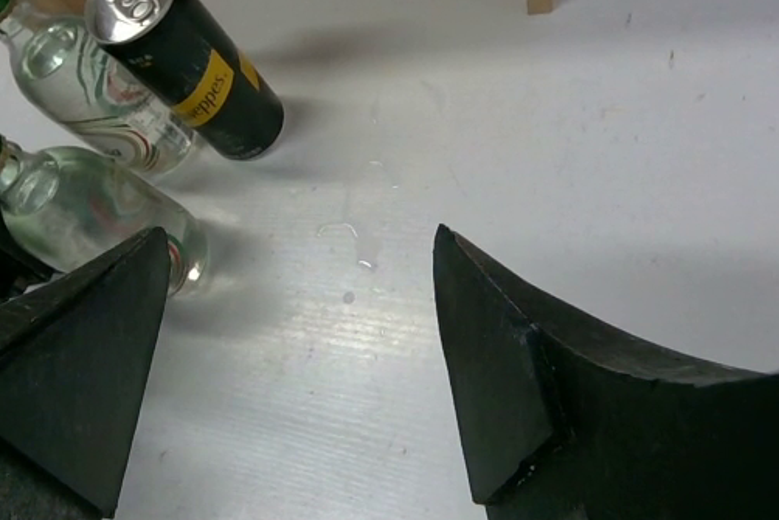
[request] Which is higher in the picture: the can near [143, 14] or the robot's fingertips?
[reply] the can near [143, 14]
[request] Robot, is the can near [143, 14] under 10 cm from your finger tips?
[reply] no
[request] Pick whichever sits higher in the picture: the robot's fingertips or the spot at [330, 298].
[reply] the robot's fingertips
